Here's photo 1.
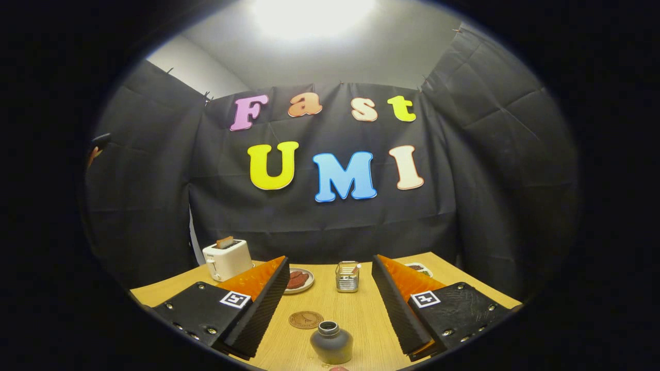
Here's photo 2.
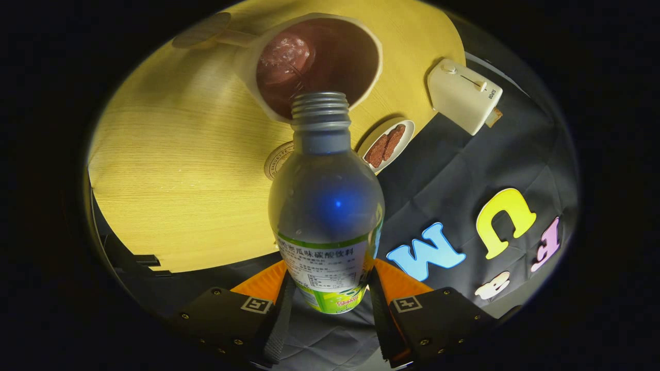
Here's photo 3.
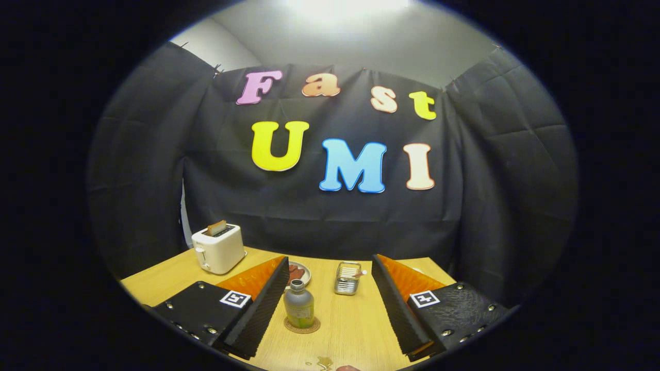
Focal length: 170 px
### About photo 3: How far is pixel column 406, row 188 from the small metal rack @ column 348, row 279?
55.5 cm

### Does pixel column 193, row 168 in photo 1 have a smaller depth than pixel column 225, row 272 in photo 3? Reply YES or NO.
NO

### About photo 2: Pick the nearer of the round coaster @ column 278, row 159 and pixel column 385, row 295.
pixel column 385, row 295

